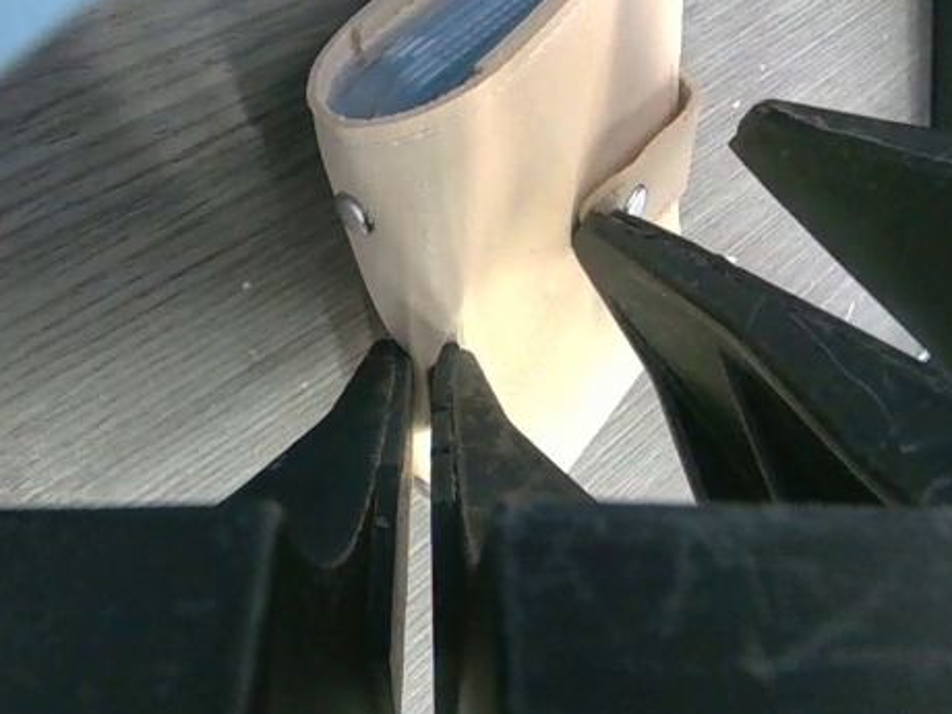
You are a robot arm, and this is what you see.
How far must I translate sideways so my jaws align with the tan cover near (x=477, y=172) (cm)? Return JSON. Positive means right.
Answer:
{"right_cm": 0.9}
